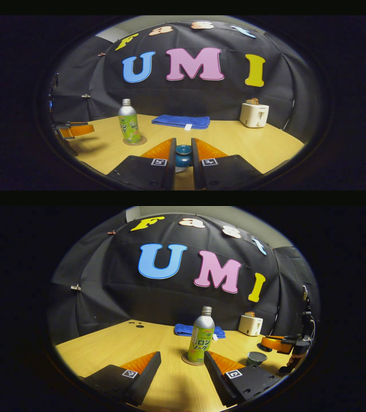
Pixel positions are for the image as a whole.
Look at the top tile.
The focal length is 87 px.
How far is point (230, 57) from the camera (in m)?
0.38
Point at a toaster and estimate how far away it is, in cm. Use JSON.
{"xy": [254, 114], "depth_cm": 34.9}
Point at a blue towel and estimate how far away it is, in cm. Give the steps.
Location: (181, 120)
Endpoints: (151, 120), (209, 122)
Span in pixels = √((209 − 151)² + (122 − 120)²) = 58 px
True span ≈ 34.1 cm
Distance = focal length × true span ÷ span in pixels = 87 × 34.1 ÷ 58 = 51.2 cm
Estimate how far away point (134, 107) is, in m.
0.67
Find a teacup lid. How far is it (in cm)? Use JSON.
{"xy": [183, 156], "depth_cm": 9.9}
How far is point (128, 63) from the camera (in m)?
0.50
